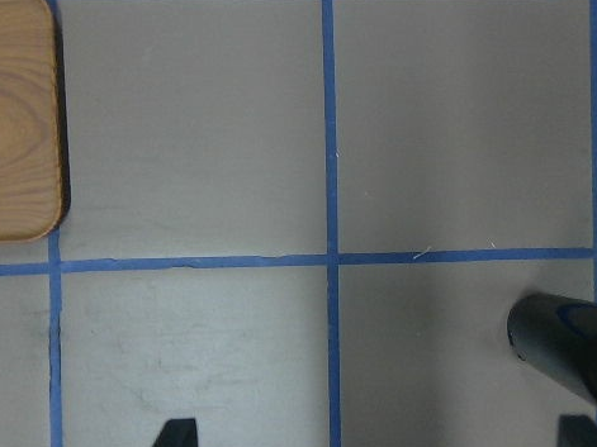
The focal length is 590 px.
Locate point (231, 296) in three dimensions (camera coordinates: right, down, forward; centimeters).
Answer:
(-5.9, 6.5, 52.2)

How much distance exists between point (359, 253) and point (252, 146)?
0.135 m

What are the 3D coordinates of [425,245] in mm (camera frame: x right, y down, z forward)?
(114, 19, 521)

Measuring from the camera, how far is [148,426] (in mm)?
523

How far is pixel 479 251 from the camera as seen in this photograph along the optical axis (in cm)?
52.0

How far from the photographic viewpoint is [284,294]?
1.711 ft

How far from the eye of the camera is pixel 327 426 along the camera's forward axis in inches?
20.55

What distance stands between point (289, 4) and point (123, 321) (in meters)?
0.316

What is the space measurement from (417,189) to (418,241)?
0.153 ft

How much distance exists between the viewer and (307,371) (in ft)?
1.712

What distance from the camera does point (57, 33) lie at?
522mm

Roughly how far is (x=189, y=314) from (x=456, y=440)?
26.4 centimetres

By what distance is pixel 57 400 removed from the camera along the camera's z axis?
0.523 m

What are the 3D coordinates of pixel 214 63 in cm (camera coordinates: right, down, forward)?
(-7.4, -14.1, 52.1)

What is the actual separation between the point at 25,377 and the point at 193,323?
15.1cm

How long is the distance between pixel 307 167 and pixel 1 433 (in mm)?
352

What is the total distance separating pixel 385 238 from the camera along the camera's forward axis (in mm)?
521

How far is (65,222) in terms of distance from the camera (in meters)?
0.523
